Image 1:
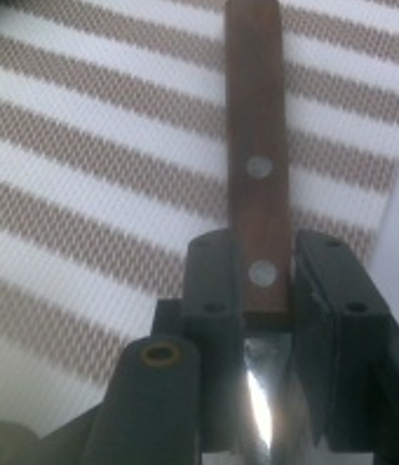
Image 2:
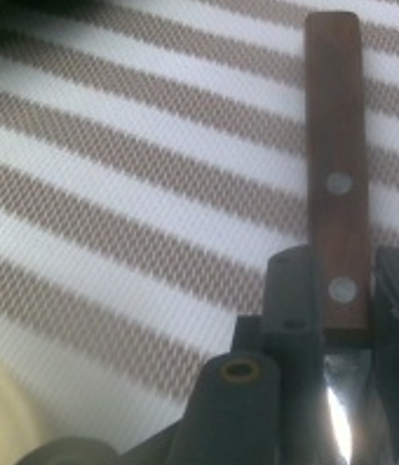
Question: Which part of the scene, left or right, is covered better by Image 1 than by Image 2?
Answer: right

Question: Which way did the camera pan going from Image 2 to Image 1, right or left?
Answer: right

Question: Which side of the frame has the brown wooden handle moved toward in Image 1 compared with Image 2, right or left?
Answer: left

